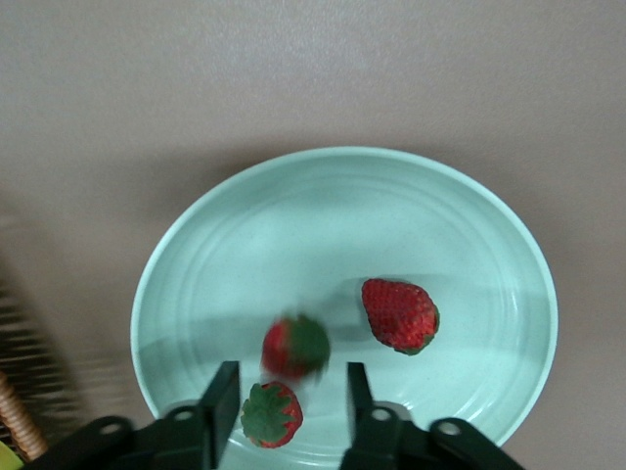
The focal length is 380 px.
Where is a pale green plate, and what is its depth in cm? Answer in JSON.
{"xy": [323, 226], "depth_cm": 17.6}
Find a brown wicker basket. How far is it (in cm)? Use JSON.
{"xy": [16, 431], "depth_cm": 17.5}
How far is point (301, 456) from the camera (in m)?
0.218
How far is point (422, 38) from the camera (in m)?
0.155
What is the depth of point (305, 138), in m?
0.167
